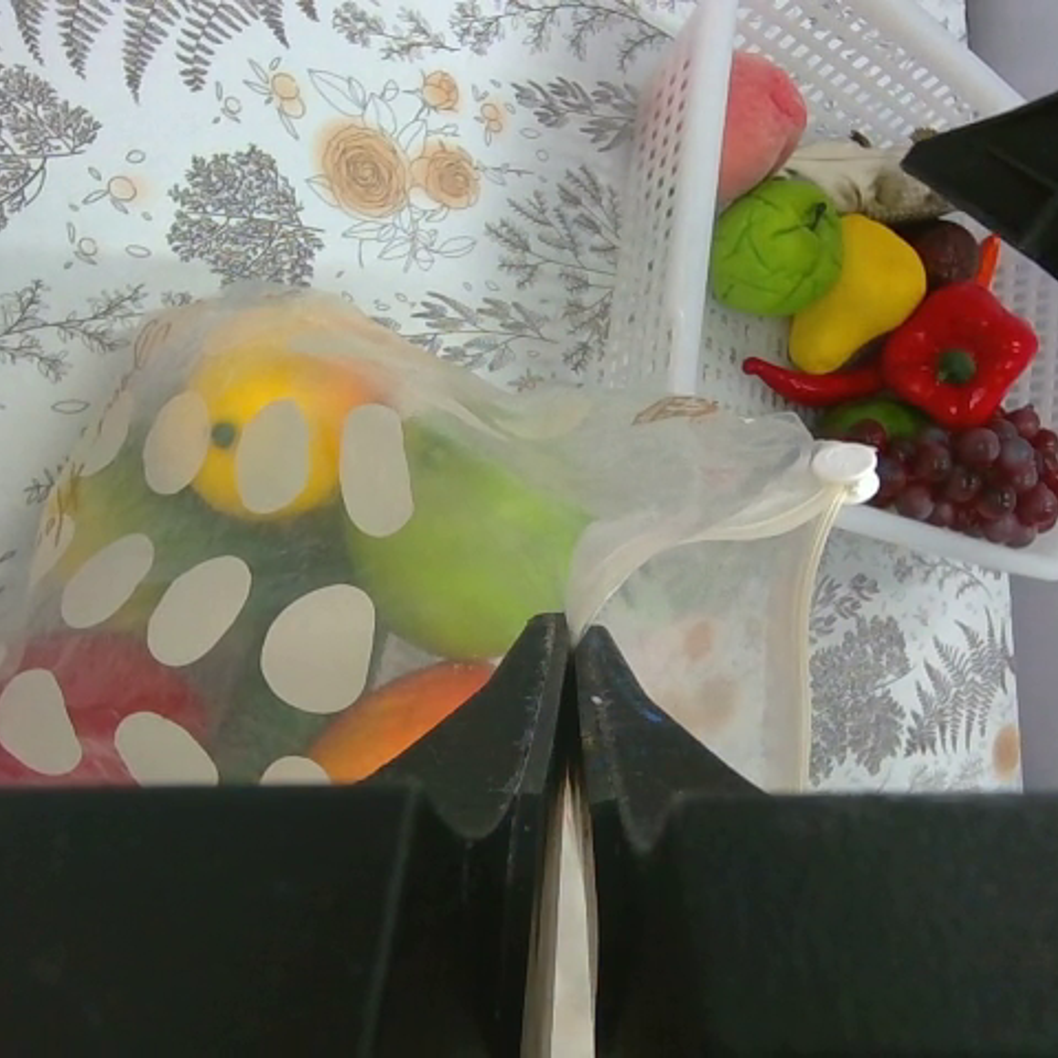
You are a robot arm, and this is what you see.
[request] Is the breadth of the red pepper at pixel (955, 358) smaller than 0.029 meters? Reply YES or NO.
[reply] NO
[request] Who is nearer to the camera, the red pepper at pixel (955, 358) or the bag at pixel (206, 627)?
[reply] the bag
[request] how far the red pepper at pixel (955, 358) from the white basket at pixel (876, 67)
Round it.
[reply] about 0.16 meters
